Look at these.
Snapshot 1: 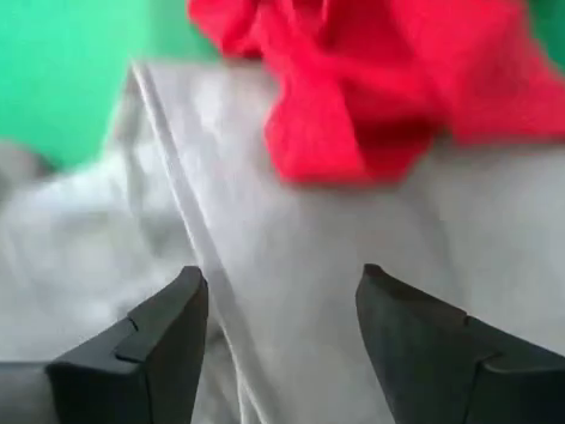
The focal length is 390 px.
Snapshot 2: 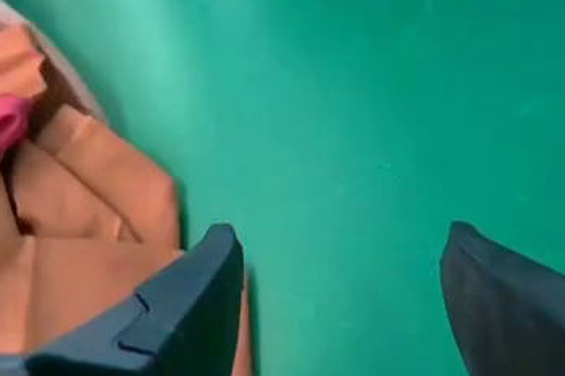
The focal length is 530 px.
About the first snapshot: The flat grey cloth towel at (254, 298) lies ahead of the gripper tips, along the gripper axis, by 0.7 in.
